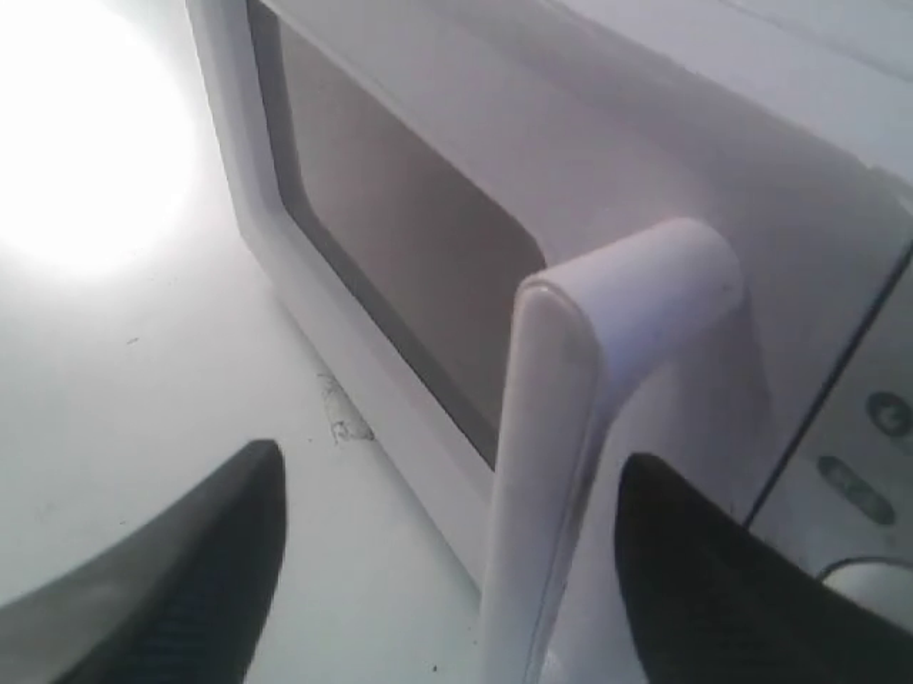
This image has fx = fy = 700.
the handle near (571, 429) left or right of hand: right
